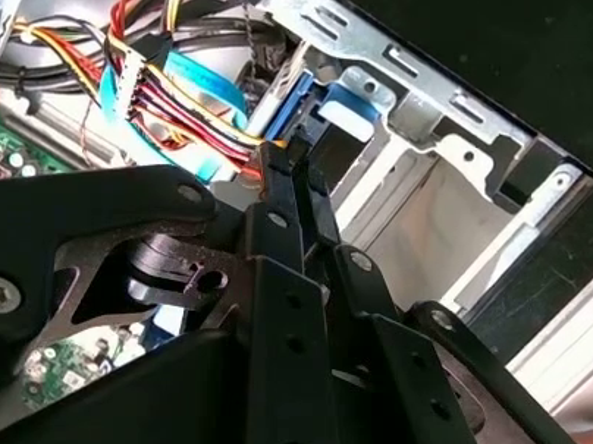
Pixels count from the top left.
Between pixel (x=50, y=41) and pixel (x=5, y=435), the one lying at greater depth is pixel (x=50, y=41).
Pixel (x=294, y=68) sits 7.7 inches from the camera.
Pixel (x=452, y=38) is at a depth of 5.9 inches.
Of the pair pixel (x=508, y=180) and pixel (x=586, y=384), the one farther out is pixel (x=586, y=384).
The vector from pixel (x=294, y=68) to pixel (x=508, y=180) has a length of 3.0 inches.
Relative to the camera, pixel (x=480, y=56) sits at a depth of 6.0 inches.
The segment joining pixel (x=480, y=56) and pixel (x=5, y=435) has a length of 5.4 inches.
